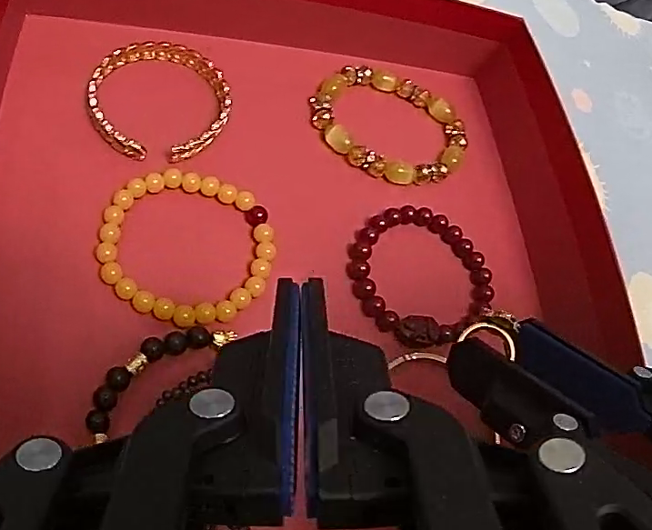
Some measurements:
In camera coordinates, the spot at (x=609, y=187) has a depth of 30.6 cm.
Of the spot at (x=57, y=452) and the spot at (x=508, y=149), the one with the larger depth is the spot at (x=508, y=149).
Of the spot at (x=556, y=267) and the spot at (x=256, y=316), the more remote from the camera is the spot at (x=556, y=267).
